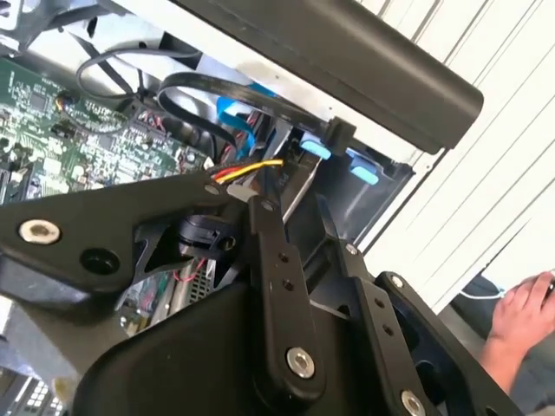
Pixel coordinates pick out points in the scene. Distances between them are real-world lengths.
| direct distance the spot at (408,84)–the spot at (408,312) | 10 cm |
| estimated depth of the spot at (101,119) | 30 cm |
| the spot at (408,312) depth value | 10 cm |
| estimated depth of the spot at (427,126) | 16 cm |
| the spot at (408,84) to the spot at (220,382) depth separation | 9 cm |
